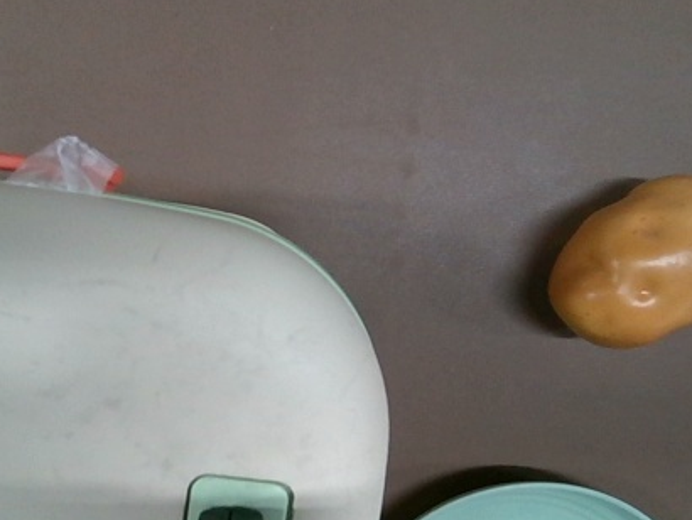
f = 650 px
- Of the surface at column 297, row 243 and the surface at column 145, row 215, which one is farther from the camera? Return JSON.
- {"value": "surface at column 297, row 243"}
- Of the surface at column 571, row 7 and the surface at column 112, row 348, which one is farther from the camera? Return JSON.
- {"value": "surface at column 571, row 7"}
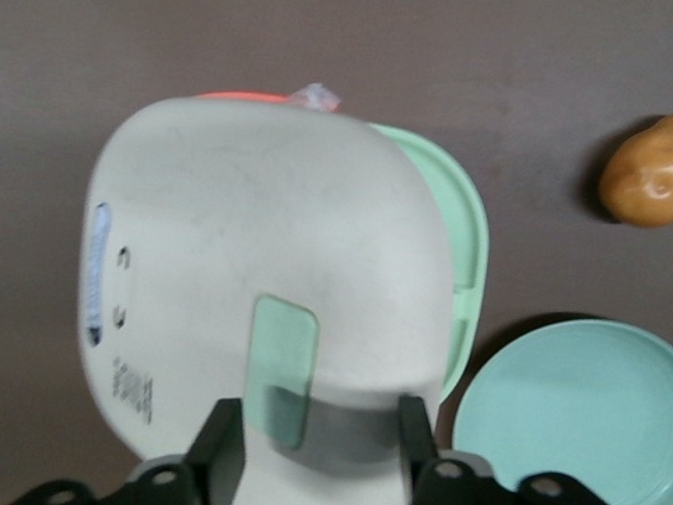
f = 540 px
- Of the surface at column 270, row 129 and the surface at column 519, row 488, which one is farther from the camera? Return JSON.
- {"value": "surface at column 270, row 129"}
- Of the surface at column 406, row 24 and the surface at column 128, row 203, which one is farther from the camera? Return JSON.
- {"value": "surface at column 406, row 24"}
